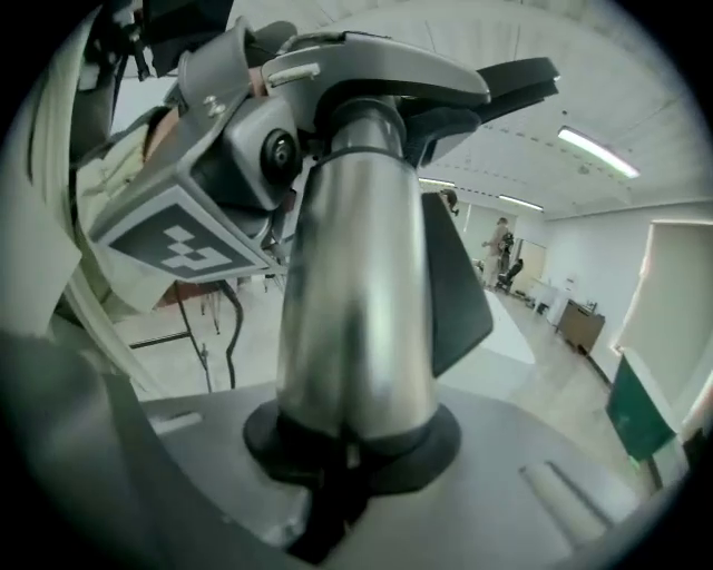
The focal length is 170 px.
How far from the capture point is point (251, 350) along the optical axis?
112.9 cm

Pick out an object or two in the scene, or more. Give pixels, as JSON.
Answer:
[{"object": "shiny metal wand", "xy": [357, 302]}]

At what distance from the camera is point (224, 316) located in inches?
54.12

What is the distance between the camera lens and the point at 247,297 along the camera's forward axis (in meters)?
1.795

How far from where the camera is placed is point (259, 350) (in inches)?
45.44

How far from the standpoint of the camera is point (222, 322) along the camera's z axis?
1.296 m

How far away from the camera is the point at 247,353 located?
108.9 cm

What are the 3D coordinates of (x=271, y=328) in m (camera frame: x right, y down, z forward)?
(-0.801, 0.410, 1.419)

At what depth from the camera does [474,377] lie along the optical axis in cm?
79.1

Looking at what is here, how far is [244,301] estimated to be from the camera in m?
1.708
